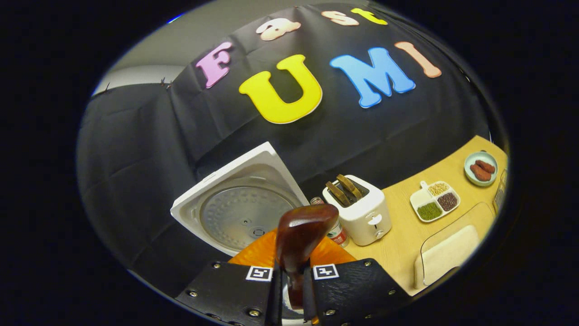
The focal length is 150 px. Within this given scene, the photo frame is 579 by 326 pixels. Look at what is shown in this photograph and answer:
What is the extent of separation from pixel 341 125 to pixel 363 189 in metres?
0.328

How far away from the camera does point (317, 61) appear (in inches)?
18.43

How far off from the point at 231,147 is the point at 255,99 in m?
0.280

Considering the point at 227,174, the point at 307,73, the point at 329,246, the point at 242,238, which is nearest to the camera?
the point at 329,246

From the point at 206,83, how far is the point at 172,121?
1.076 ft

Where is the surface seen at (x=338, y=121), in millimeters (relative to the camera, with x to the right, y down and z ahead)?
(191, -206, 545)

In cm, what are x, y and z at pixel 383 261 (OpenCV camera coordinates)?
(23.1, 27.0, 23.1)

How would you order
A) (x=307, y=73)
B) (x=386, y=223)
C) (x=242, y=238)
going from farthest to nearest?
(x=307, y=73) > (x=386, y=223) > (x=242, y=238)

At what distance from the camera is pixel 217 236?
214mm

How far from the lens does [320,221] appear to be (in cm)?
6.3

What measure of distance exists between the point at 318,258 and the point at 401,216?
42.6cm

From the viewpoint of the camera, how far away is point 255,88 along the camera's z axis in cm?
55.1

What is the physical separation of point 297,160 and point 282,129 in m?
0.163

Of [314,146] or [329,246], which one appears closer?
[329,246]

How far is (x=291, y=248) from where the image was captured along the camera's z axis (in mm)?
69

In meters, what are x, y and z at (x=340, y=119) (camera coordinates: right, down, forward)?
(0.200, -0.212, 0.542)

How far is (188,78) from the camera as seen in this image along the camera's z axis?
58.5 centimetres

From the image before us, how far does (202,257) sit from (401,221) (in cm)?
121.7

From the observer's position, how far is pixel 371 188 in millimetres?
329

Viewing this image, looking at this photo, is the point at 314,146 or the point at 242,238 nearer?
the point at 242,238

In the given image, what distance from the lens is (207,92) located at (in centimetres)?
59.8

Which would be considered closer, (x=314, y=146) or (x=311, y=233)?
(x=311, y=233)

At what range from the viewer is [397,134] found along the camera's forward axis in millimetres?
501
